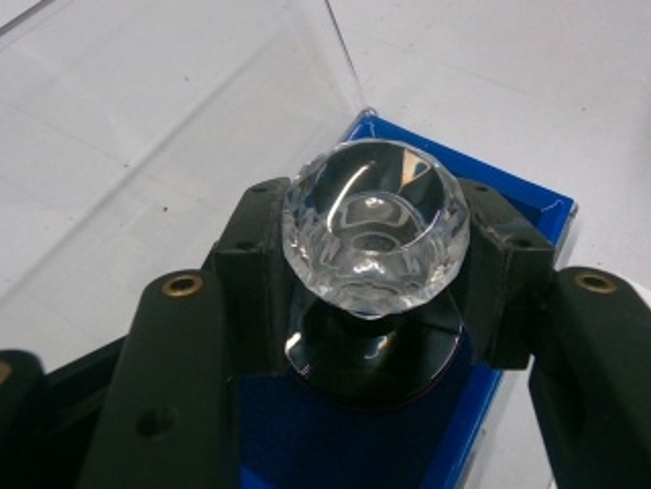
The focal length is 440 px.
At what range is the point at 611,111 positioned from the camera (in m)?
0.19

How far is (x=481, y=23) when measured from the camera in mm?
220

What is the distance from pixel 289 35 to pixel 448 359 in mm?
178

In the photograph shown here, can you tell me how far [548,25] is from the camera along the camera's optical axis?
0.22 meters

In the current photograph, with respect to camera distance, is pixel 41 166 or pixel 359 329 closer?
pixel 359 329

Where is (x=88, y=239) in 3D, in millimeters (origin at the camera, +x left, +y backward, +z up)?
(89, -169, 2)

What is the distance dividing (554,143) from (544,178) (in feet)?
0.06

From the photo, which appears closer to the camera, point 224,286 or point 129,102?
point 224,286

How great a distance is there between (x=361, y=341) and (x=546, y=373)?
0.04m

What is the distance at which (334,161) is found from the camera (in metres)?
0.08

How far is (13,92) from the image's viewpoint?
211 millimetres

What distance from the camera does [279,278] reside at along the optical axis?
85 mm

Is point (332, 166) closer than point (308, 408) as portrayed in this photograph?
Yes

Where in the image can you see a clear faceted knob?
(375,225)

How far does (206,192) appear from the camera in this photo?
0.583 ft

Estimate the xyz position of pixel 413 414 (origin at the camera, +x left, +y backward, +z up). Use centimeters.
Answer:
(-2.4, -11.9, -4.6)

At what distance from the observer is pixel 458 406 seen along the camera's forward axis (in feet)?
0.39
